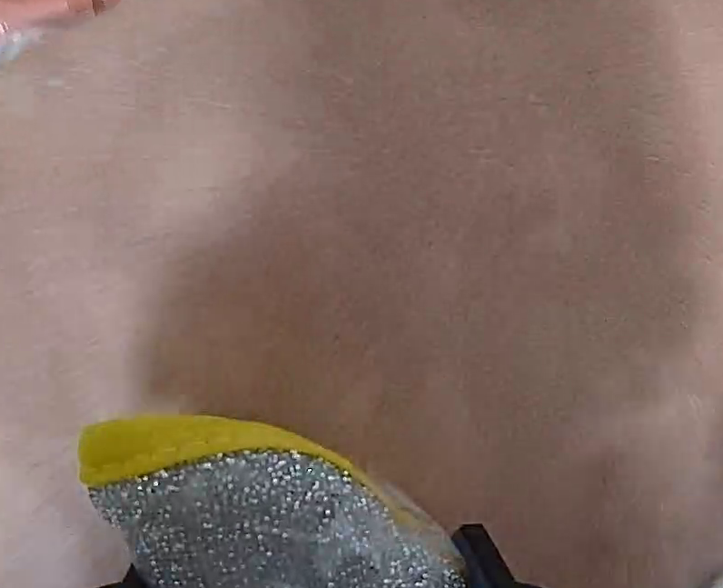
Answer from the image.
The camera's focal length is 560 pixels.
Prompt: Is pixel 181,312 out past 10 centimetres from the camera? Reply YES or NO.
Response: YES.

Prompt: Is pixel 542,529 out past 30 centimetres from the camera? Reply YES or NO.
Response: NO.

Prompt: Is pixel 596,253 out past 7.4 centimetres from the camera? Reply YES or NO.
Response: YES.

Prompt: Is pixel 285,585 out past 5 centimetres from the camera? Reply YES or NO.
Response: YES.

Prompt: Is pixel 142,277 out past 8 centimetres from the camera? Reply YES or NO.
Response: YES.

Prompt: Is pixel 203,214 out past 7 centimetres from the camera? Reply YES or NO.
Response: YES.

